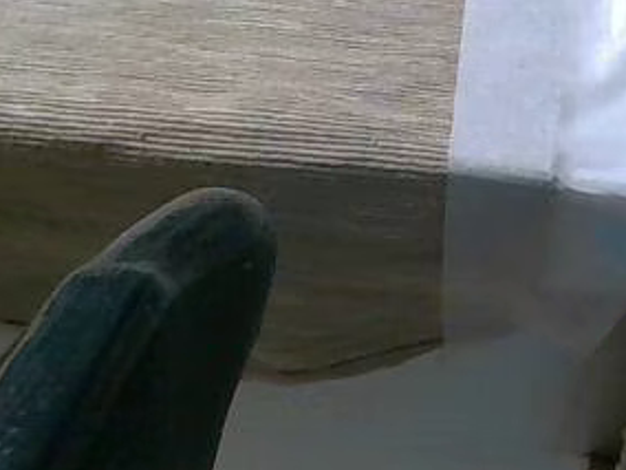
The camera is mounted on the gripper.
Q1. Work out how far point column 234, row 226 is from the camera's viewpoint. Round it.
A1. ~9 cm

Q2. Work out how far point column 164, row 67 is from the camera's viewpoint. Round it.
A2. ~20 cm

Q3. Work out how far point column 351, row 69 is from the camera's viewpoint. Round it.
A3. ~20 cm

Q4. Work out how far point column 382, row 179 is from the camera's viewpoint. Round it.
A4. ~18 cm

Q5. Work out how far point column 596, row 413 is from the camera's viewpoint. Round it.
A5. ~26 cm

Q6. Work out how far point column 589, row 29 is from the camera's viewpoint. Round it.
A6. ~20 cm

